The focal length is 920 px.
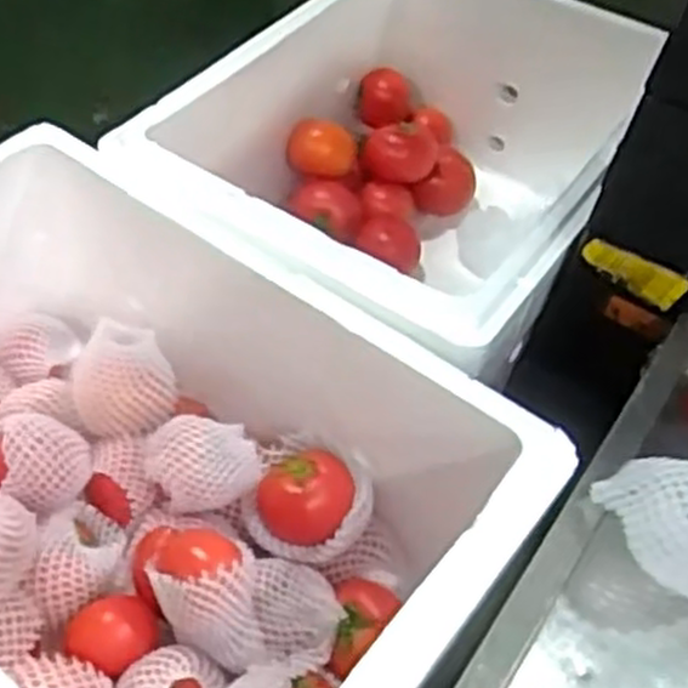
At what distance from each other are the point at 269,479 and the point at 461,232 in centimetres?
45.3

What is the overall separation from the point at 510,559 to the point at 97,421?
1.159ft

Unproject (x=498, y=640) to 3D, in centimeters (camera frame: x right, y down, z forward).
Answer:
(8.2, 16.0, 51.3)

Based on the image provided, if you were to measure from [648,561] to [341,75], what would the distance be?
2.161ft

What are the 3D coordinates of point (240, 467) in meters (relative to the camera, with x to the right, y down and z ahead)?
(-0.079, 0.093, 0.692)

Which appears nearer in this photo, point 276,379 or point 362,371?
point 362,371

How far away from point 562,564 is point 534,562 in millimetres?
19

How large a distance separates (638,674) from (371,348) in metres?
0.247

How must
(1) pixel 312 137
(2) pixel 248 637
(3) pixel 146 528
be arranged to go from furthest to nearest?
(1) pixel 312 137 → (3) pixel 146 528 → (2) pixel 248 637

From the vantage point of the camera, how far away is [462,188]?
1072 mm

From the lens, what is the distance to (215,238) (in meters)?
0.674

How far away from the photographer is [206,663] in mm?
636

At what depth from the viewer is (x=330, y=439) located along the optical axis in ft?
2.362

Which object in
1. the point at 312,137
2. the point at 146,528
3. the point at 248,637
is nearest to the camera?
the point at 248,637

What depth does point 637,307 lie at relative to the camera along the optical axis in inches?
28.55

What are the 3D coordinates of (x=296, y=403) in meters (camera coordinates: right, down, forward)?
(-0.038, 0.047, 0.724)

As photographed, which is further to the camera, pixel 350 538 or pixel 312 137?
pixel 312 137

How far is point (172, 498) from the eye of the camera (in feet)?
2.225

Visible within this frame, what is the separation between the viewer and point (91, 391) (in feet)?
2.362

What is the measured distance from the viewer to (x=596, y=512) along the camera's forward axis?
579mm

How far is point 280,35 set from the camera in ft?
2.972

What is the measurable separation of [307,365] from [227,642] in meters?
0.204

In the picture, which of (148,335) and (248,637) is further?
(148,335)
